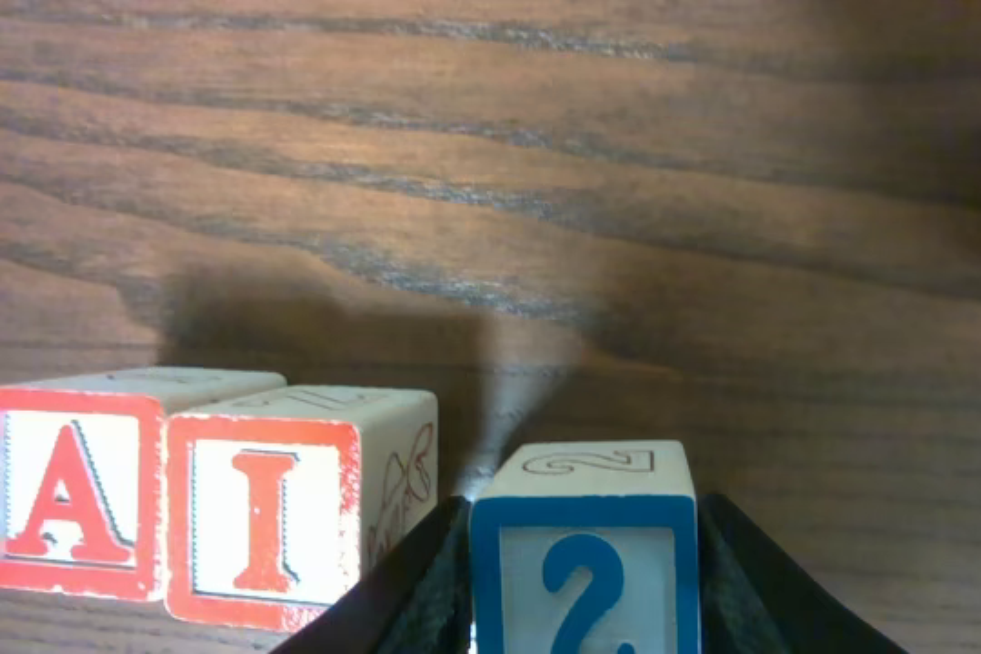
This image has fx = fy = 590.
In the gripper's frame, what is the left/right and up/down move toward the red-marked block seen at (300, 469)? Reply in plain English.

Jog 37 millimetres left and 20 millimetres up.

